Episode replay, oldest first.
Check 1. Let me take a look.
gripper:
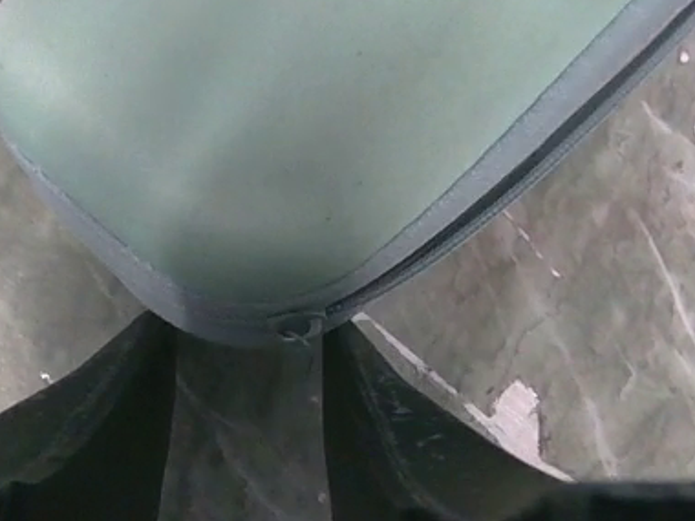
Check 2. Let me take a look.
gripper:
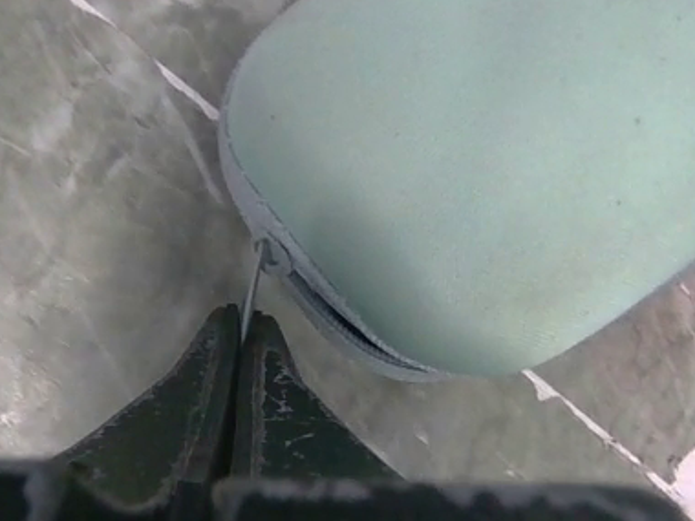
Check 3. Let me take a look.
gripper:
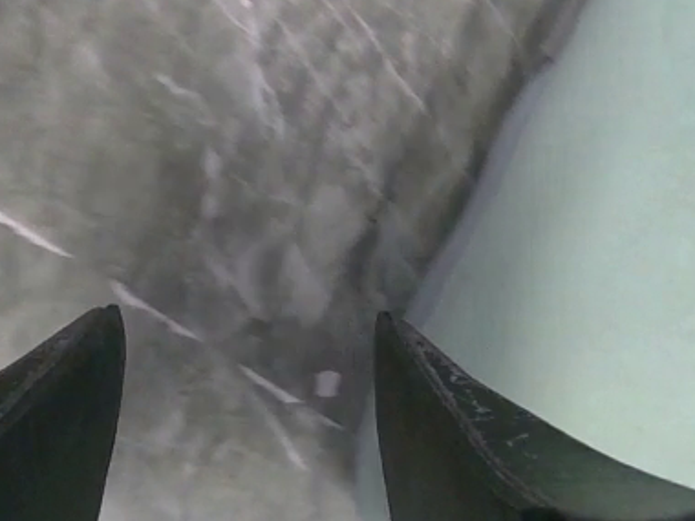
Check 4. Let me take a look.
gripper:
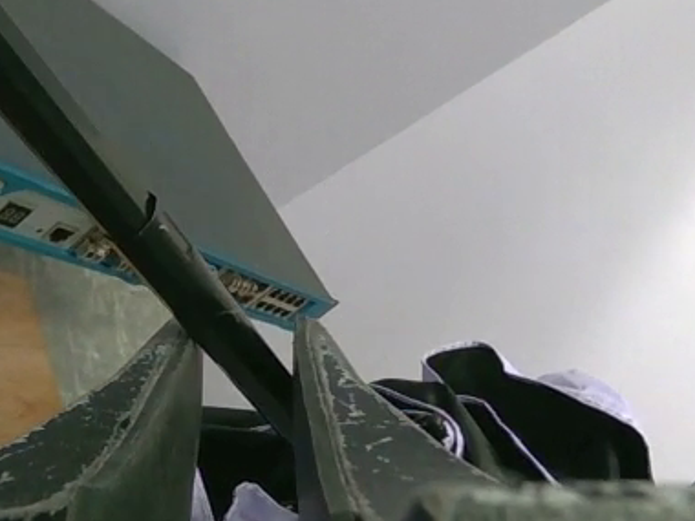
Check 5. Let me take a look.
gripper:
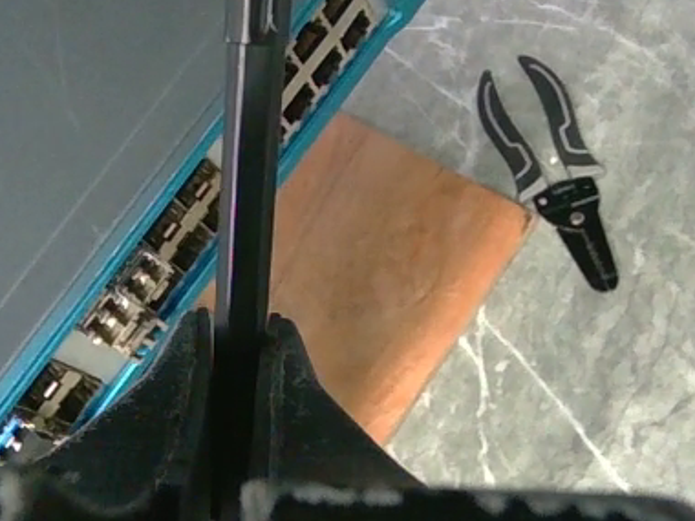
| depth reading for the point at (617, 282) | 492 mm |
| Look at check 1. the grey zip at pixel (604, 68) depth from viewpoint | 114 mm |
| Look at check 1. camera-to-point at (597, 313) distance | 177 mm |
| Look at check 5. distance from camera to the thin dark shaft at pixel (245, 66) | 113 mm |
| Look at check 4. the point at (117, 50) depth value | 614 mm |
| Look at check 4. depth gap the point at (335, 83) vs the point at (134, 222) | 807 mm |
